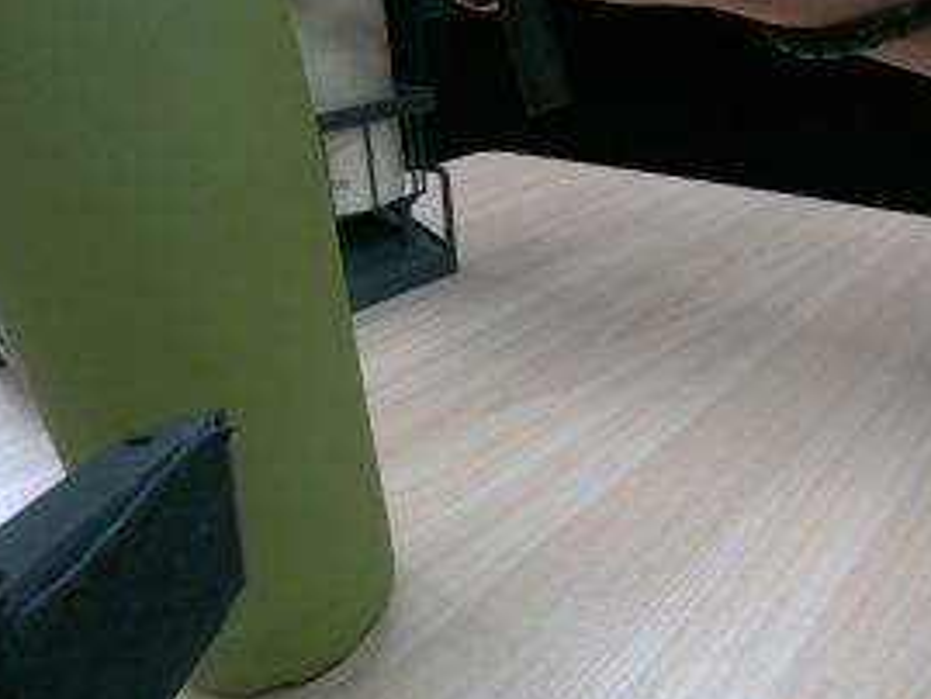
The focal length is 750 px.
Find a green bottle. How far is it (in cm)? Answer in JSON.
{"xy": [105, 84], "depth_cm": 12.2}
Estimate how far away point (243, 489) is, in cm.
16.1
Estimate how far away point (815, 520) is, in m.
0.240
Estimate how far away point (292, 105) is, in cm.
14.5
